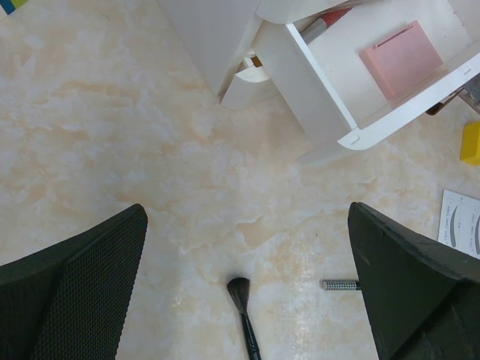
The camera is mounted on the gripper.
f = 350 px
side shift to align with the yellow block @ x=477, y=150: 283 mm to the right.
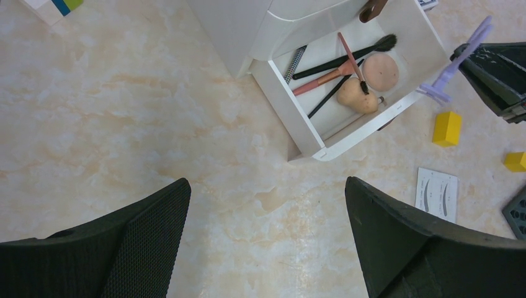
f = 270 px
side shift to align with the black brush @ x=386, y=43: 175 mm to the right.
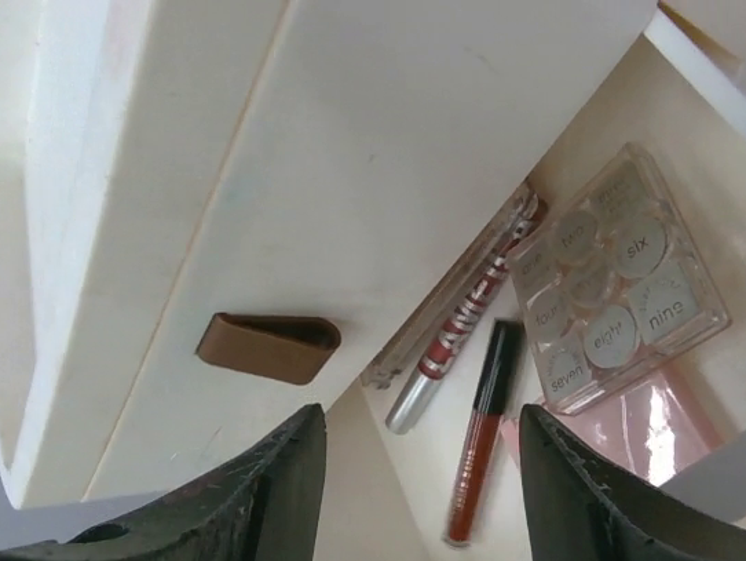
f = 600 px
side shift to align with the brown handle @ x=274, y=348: 42 mm to the left.
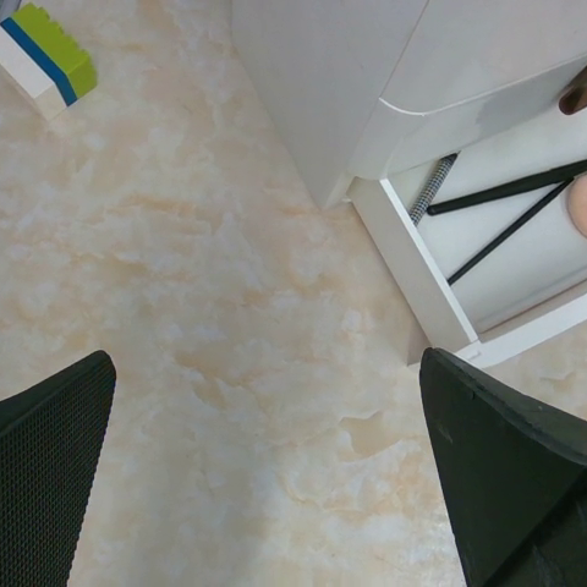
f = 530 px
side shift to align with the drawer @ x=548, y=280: 209 mm to the right.
